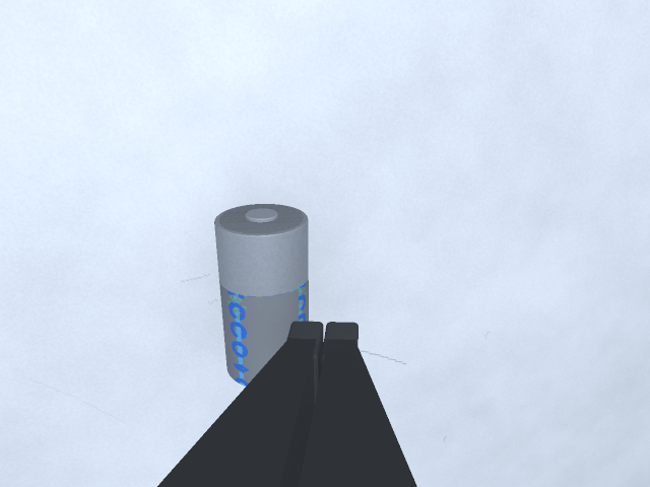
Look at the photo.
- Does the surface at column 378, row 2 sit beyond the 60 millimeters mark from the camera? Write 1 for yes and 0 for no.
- 1
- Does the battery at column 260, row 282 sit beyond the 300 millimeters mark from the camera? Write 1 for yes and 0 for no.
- 0
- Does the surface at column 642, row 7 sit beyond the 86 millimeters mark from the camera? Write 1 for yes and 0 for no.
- 1
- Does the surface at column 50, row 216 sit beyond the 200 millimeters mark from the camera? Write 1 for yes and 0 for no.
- 0
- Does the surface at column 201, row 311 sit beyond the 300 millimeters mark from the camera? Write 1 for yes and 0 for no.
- 0
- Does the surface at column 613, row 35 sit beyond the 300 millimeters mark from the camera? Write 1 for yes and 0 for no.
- 0
